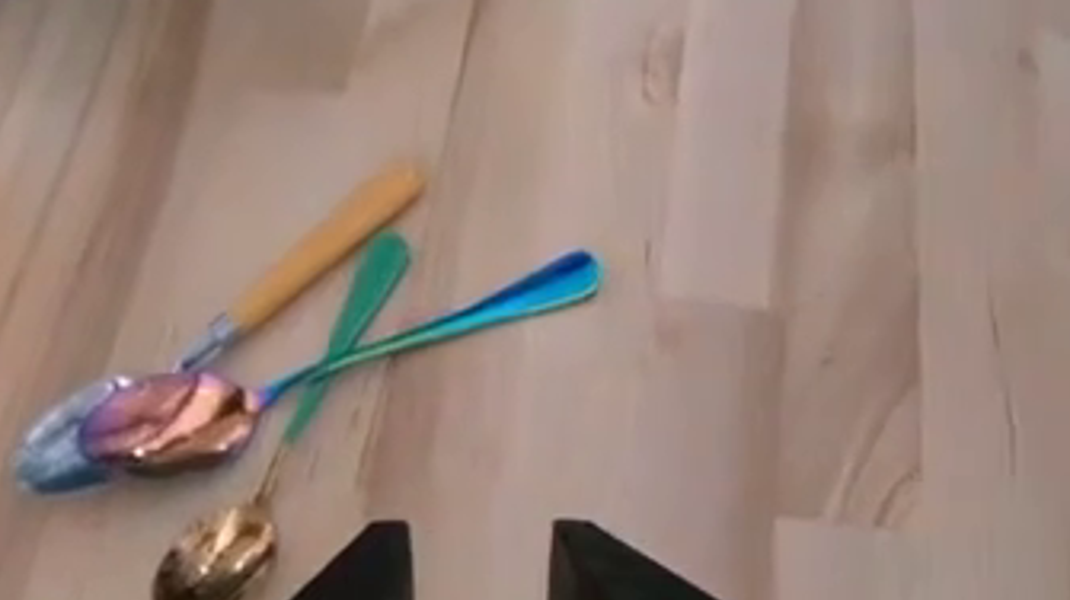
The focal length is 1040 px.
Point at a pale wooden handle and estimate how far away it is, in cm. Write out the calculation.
Position in the image: (314, 256)
Opposite edges: (233, 321), (420, 167)
Size in pixels = sqrt((420 - 233)**2 + (321 - 167)**2) = 242 px
Real size ~ 10.0 cm
Distance = focal length * real size / size in pixels = 1040 * 10.0 / 242 = 43.0 cm
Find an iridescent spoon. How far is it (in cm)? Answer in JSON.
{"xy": [196, 413], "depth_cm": 36.7}
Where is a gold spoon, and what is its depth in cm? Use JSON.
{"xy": [212, 569], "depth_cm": 34.4}
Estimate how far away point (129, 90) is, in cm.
46.3
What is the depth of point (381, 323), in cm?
39.5
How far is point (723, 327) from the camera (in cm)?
38.1
